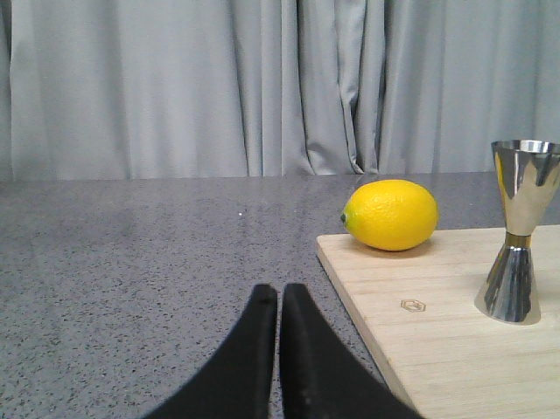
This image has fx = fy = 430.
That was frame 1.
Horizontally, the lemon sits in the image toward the right.
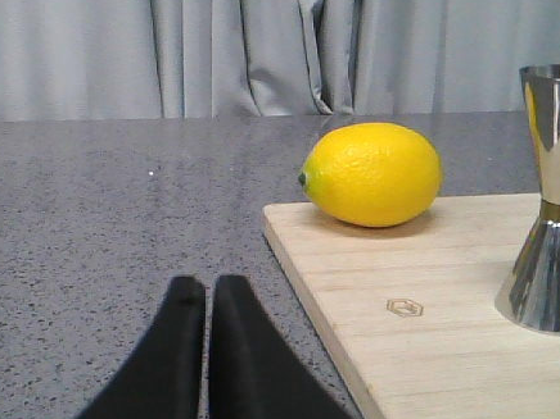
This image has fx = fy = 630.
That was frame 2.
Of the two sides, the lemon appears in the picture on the right.
